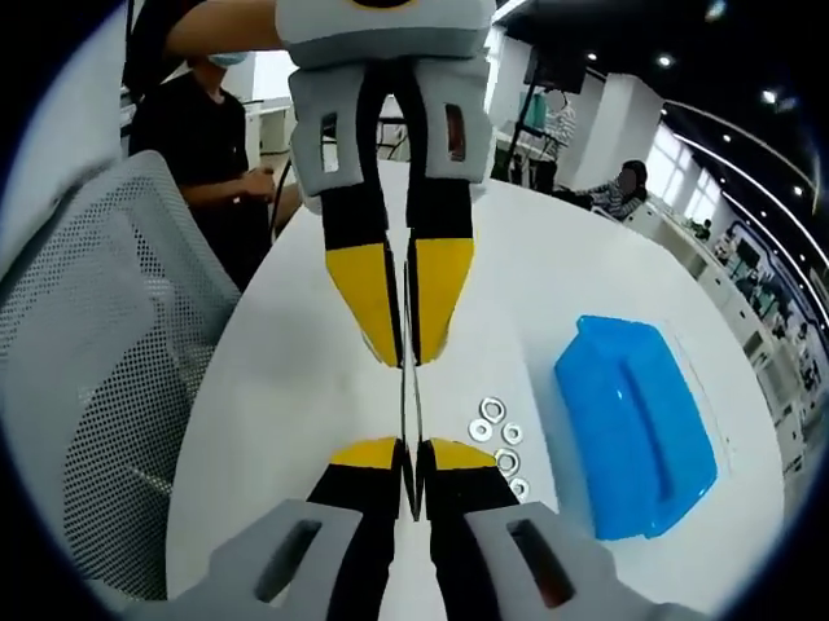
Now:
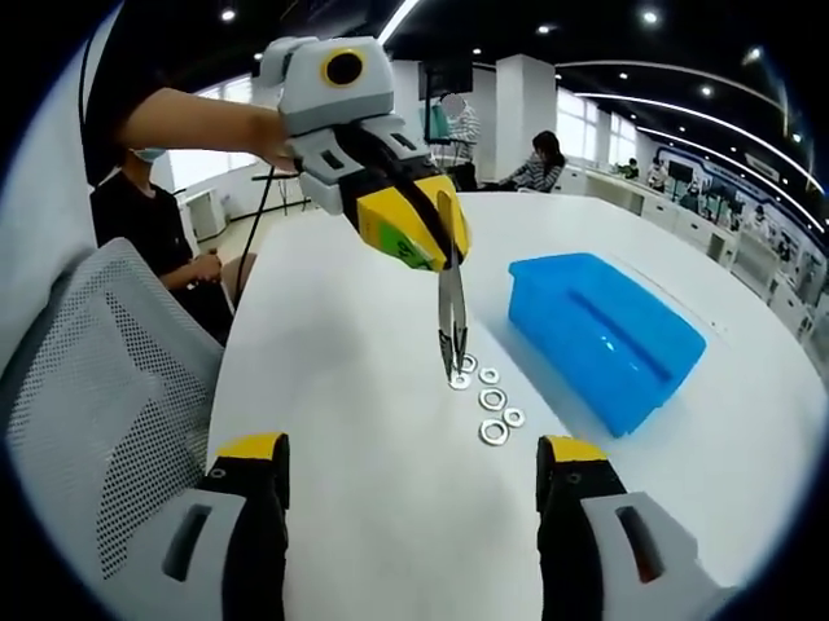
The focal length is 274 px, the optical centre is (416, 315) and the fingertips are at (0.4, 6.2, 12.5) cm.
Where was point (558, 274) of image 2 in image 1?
[619, 341]
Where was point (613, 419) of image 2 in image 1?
[604, 522]
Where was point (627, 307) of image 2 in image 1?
[666, 402]
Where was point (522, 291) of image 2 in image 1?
[579, 349]
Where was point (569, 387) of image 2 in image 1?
[581, 471]
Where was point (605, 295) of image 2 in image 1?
[651, 380]
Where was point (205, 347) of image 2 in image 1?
[220, 288]
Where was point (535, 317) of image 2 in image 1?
[579, 382]
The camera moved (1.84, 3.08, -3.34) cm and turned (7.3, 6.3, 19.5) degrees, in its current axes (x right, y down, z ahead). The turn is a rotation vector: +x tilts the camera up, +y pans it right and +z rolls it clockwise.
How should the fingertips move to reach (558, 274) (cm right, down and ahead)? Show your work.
Match in image 1: (619, 341)
Lens distortion: too large to triangulate
Depth by eye ≈ 24.7 cm
Right of the camera ≈ 14.3 cm
Down from the camera ≈ -4.1 cm
From the fingertips = (right, down, depth) - fingertips = (14.3, -4.1, 24.7) - (0.4, 6.2, 12.5) = (13.9, -10.3, 12.2) cm
Would the fingertips close on that exact spot? no
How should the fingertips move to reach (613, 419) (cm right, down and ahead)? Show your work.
Match in image 1: (604, 522)
Lens distortion: too large to triangulate
Depth by eye ≈ 13.7 cm
Right of the camera ≈ 13.0 cm
Down from the camera ≈ 6.9 cm
From the fingertips = (right, down, depth) - fingertips = (13.0, 6.9, 13.7) - (0.4, 6.2, 12.5) = (12.6, 0.7, 1.2) cm
Would the fingertips close on that exact spot? no
